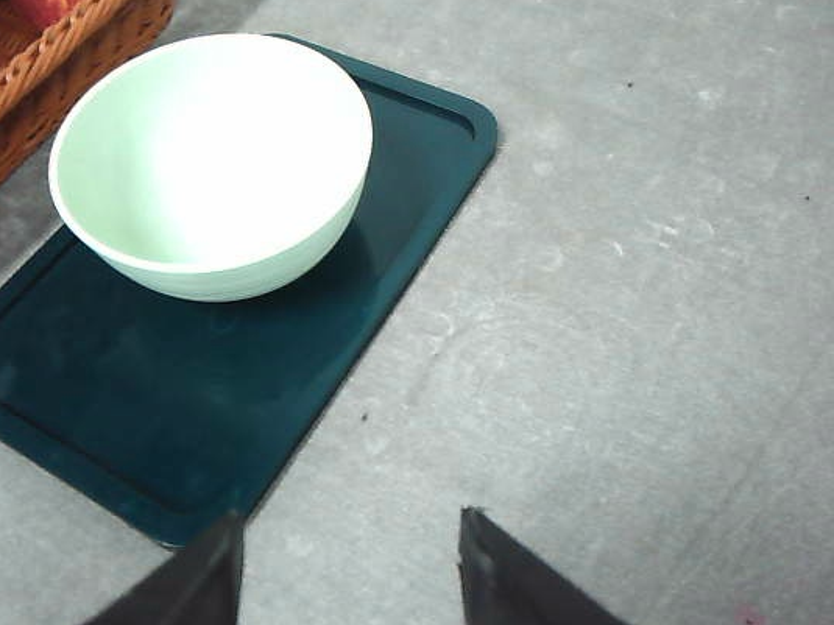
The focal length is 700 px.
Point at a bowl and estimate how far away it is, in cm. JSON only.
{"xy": [208, 167], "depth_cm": 34.3}
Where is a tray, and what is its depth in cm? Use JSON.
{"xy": [167, 406], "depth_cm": 30.3}
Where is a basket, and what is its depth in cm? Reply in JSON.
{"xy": [3, 100], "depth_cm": 32.1}
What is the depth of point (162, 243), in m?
0.329
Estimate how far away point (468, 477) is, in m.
0.283
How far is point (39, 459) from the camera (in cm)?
28.9
